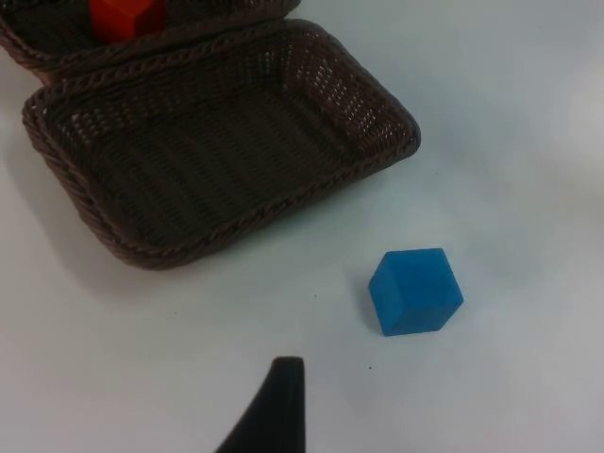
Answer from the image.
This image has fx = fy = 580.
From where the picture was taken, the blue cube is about 428 millimeters away.
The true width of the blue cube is 72 millimeters.
